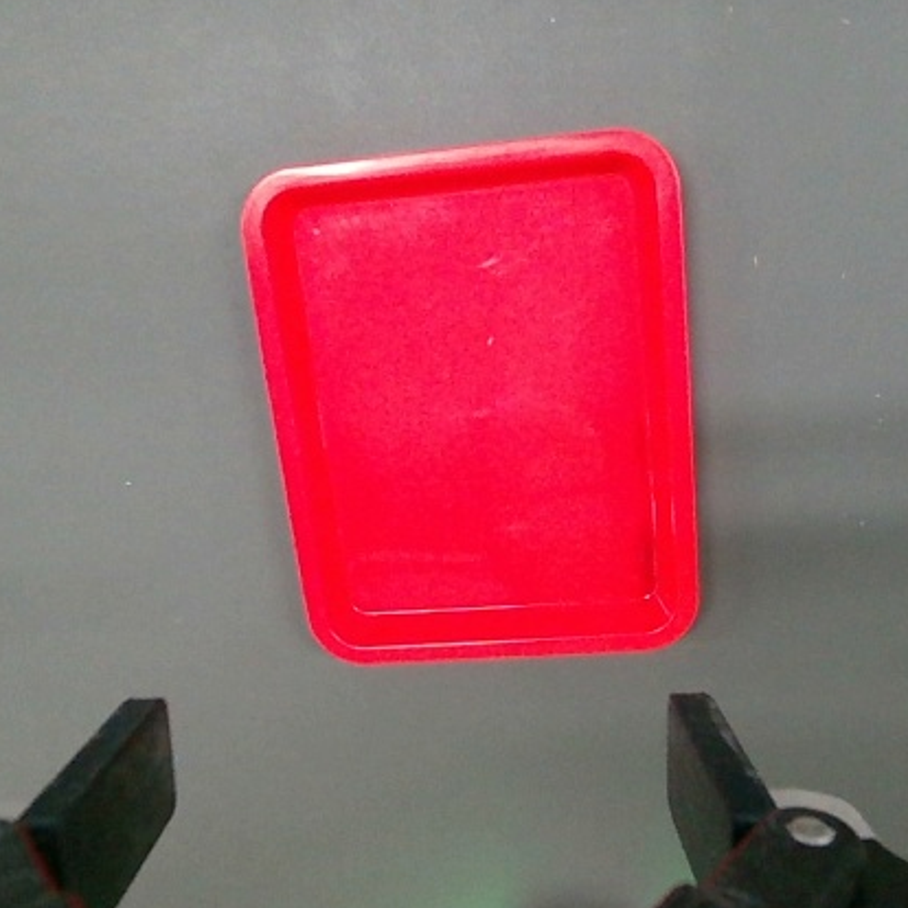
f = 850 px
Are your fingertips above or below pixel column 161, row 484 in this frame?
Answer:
below
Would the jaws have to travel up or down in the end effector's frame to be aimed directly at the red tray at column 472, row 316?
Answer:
up
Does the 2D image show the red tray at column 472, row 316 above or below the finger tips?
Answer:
above
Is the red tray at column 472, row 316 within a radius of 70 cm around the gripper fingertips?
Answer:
yes
